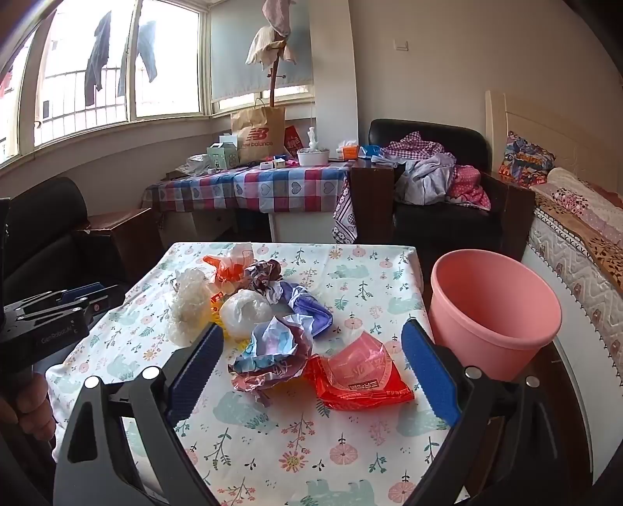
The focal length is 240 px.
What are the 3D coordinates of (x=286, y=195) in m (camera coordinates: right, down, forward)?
(-0.122, -0.286, 1.082)

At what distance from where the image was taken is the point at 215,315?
285mm

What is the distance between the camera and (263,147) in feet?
4.377

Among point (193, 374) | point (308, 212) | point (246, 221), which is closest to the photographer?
point (193, 374)

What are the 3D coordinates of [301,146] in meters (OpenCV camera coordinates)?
(-0.083, -0.823, 1.664)

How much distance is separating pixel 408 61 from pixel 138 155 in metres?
1.890

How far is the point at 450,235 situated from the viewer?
2.999 feet

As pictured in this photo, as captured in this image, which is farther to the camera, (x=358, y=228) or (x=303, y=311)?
(x=358, y=228)

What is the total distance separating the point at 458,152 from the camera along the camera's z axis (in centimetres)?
116.4

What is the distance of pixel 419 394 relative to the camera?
185 millimetres

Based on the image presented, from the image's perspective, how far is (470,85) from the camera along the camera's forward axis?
3.426 feet

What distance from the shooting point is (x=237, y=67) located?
4.709ft

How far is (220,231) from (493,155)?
1947 millimetres

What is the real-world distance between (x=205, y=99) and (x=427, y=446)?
7.870 feet

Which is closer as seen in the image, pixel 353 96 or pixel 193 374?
pixel 193 374

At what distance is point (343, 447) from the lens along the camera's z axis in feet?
0.502

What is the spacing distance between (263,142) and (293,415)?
4.728ft

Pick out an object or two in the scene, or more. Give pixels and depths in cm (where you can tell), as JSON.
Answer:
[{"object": "pale wall", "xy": [421, 58]}, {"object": "black armchair", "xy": [447, 222], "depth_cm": 91.6}, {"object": "curved bay window", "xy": [116, 78]}, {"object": "bed", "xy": [576, 241]}]
